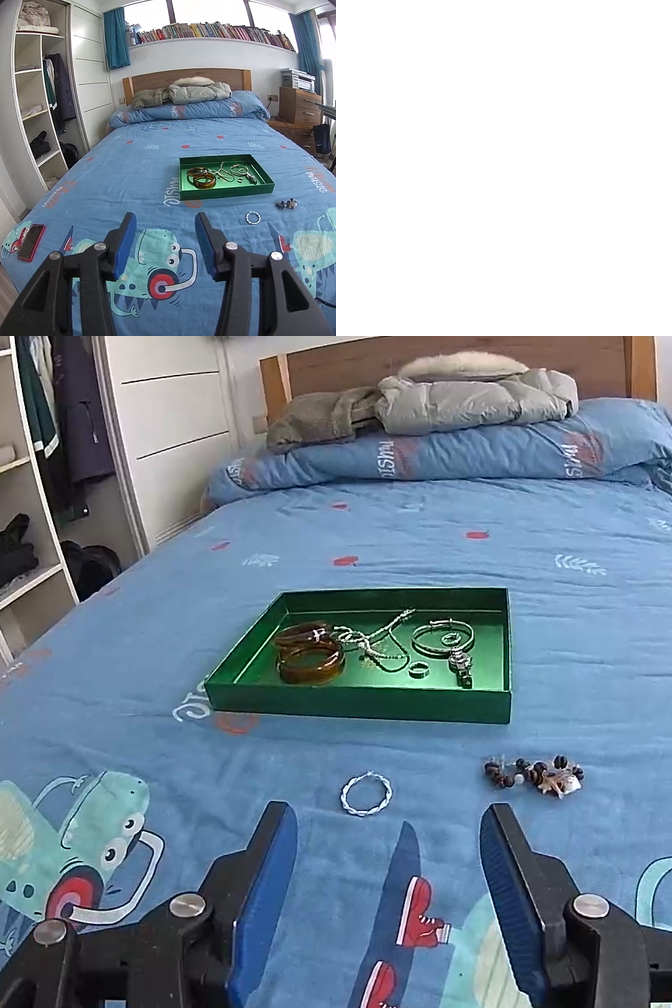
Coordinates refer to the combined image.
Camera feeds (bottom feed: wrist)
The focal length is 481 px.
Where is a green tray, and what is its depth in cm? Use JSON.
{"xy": [454, 708], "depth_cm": 41.4}
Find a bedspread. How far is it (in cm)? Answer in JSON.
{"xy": [649, 623], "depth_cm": 53.4}
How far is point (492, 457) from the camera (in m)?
1.234
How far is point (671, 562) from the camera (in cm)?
69.5
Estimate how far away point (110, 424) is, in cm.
126.3
